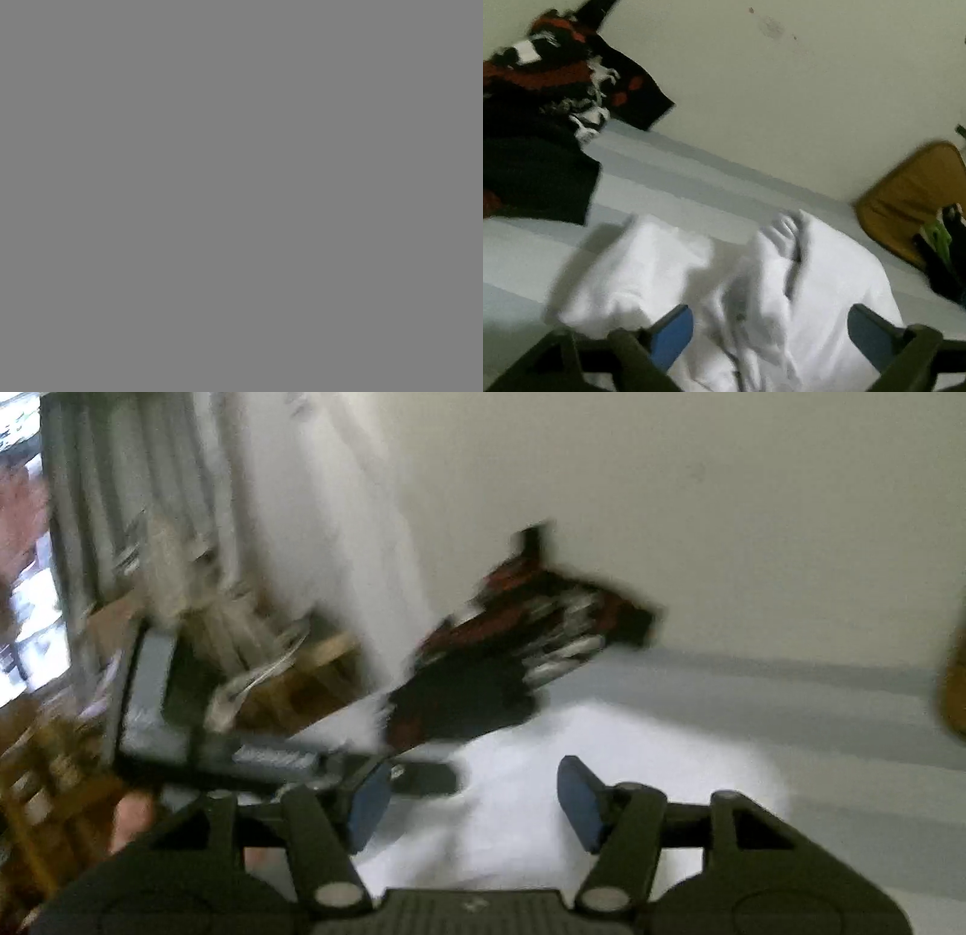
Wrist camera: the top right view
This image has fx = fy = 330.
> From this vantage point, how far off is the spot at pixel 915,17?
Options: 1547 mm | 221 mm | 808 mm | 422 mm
422 mm
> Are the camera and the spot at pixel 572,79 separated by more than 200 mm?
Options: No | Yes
Yes
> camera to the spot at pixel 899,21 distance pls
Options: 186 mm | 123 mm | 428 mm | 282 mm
428 mm
